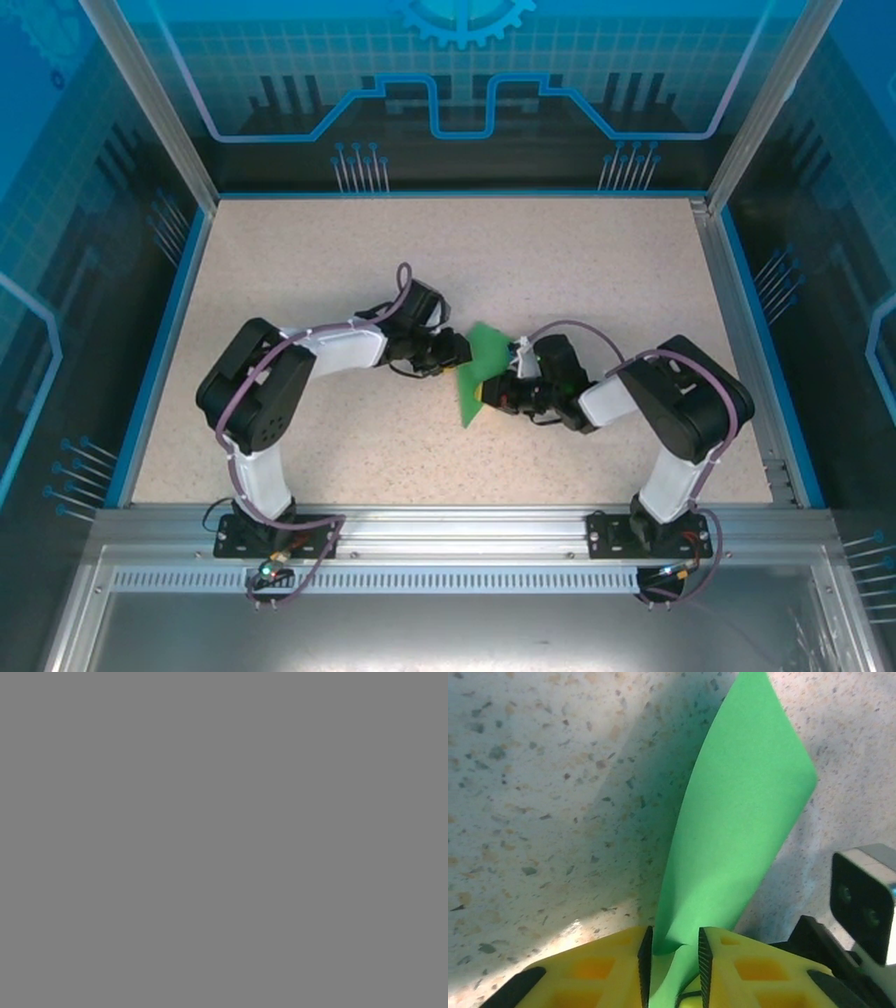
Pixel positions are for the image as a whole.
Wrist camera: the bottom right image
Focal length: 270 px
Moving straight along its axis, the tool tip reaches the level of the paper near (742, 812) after 45 mm.
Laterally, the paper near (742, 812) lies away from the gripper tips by 29 mm right.
